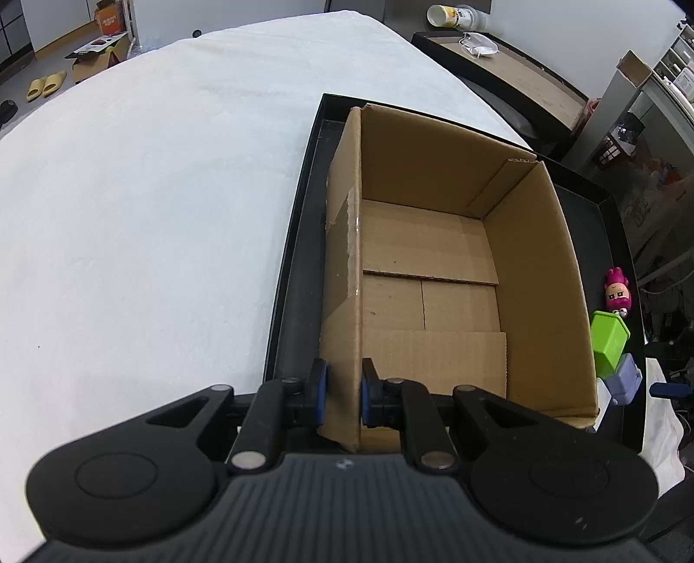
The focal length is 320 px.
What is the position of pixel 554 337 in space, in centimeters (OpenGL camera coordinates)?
(13.8, -3.1, -17.9)

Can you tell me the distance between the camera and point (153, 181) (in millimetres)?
249

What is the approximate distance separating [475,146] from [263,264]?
176mm

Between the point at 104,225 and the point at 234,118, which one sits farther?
the point at 234,118

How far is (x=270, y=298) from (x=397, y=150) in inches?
5.42

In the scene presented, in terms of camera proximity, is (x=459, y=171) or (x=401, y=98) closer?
(x=459, y=171)

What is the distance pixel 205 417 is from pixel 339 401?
6.9cm

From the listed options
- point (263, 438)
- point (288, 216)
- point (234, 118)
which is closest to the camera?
point (263, 438)

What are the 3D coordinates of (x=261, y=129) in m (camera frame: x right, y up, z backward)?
(-0.083, 0.162, -0.291)

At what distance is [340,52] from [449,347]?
1.397 ft

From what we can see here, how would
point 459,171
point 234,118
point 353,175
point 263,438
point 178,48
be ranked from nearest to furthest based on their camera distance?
1. point 263,438
2. point 353,175
3. point 459,171
4. point 234,118
5. point 178,48

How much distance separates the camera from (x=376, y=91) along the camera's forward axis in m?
0.347

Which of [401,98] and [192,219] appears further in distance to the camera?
[401,98]

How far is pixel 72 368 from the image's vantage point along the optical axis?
0.577 ft

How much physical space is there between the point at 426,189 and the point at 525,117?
0.369 metres

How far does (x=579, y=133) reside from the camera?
393 mm

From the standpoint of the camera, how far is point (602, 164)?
43.9 centimetres

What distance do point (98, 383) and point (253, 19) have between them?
1532 millimetres

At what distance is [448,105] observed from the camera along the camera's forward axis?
0.362m

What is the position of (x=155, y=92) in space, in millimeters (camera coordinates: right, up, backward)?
(-235, 247, -298)

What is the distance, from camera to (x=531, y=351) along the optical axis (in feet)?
0.647

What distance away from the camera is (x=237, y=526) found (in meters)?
0.040

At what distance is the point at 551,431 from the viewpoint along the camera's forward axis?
61 mm
